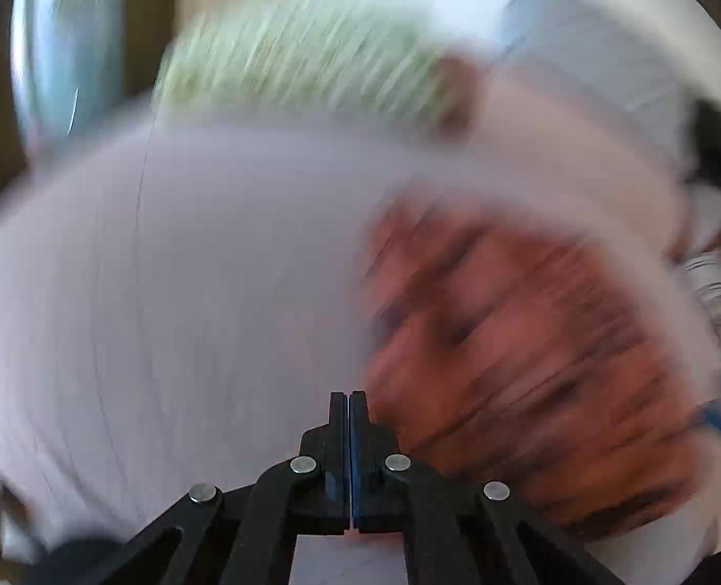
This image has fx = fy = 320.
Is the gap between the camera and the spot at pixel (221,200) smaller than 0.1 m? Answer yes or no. no
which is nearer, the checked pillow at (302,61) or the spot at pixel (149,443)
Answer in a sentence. In the depth comparison of the checked pillow at (302,61) and the spot at pixel (149,443), the closer one is the spot at pixel (149,443).
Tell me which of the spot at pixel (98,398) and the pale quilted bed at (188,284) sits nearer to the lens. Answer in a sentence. Checking the spot at pixel (98,398) against the pale quilted bed at (188,284), the one with less depth is the spot at pixel (98,398).
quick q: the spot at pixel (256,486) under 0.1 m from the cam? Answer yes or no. yes
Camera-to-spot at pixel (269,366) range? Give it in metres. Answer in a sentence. Along the camera's viewing axis, the spot at pixel (269,366) is 0.176 m out.
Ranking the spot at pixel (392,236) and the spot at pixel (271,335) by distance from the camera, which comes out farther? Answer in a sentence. In terms of distance to the camera, between the spot at pixel (392,236) and the spot at pixel (271,335) the larger belongs to the spot at pixel (392,236).
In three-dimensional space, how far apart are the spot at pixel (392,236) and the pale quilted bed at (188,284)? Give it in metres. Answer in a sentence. The spot at pixel (392,236) and the pale quilted bed at (188,284) sit about 0.168 m from each other.
